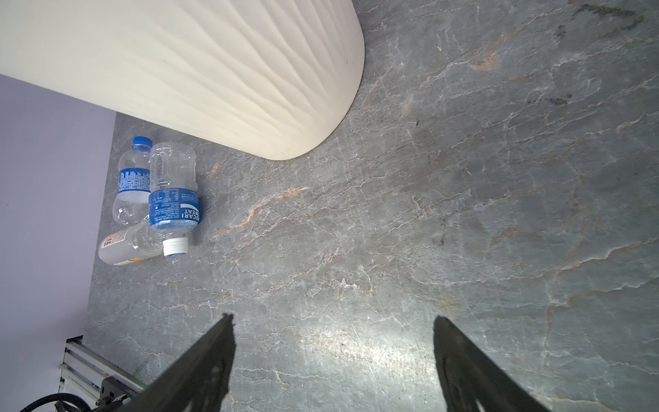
**Question:** Please tell me how long the Pocari bottle at (175, 215) is.
Options: 162 mm | 314 mm
**Answer:** 162 mm

